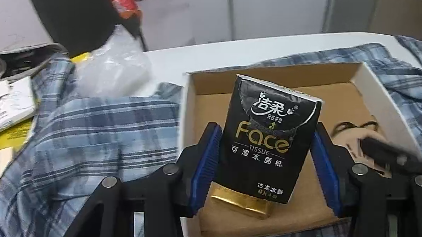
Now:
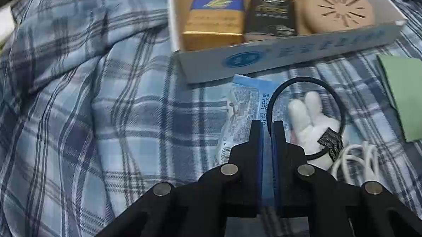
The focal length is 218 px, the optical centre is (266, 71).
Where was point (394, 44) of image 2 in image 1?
hidden
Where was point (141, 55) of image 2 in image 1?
hidden
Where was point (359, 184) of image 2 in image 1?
out of view
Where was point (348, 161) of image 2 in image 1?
out of view
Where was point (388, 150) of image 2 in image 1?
out of view
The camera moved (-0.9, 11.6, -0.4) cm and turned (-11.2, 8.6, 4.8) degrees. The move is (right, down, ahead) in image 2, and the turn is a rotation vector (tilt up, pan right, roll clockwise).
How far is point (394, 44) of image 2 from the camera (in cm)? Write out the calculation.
In image 1: hidden, so can't triangulate
Estimated depth ≈ 23.8 cm
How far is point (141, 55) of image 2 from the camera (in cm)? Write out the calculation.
In image 1: hidden, so can't triangulate
Estimated depth ≈ 17.9 cm
